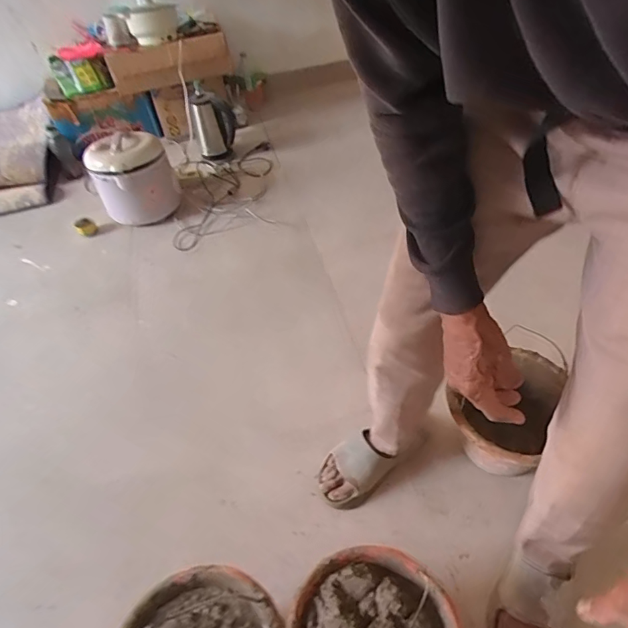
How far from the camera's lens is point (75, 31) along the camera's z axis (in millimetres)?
1950

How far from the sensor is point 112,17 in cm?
176.3

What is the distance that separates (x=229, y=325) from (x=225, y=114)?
0.974 meters

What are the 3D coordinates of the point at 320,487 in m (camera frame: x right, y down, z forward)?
(0.014, 0.353, 0.937)

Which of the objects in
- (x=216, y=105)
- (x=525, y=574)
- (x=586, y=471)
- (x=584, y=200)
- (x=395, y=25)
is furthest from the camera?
(x=216, y=105)

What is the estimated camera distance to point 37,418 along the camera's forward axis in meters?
1.236

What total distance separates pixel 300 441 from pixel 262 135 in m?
1.443

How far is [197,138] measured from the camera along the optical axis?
1.912 m

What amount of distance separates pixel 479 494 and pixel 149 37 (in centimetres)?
186.5

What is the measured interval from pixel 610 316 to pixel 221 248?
134.2 centimetres

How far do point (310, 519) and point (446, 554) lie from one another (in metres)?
0.268

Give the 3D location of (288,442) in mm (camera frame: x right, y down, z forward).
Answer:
(-58, 296, 1056)

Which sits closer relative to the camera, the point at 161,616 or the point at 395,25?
the point at 395,25

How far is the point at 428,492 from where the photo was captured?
95.1 cm

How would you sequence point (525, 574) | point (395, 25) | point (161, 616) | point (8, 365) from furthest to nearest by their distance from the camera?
point (8, 365), point (525, 574), point (161, 616), point (395, 25)

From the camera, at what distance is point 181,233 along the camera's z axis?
1640 mm

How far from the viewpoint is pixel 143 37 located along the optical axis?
1715 mm

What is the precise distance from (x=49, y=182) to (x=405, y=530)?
2030 mm

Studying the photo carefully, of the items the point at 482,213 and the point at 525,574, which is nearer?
the point at 482,213

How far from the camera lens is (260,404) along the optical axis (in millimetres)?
1185

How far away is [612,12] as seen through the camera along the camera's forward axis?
0.633ft

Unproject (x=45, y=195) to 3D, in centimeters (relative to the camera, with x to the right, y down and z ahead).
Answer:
(-113.3, -50.1, 197.5)
